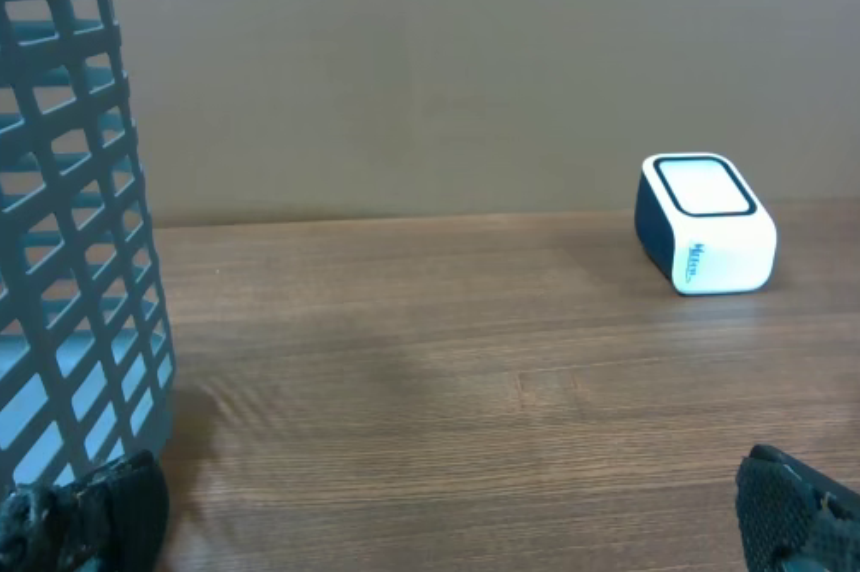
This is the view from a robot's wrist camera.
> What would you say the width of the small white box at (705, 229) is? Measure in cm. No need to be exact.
About 12 cm across.
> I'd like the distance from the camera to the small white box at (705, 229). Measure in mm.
450 mm.
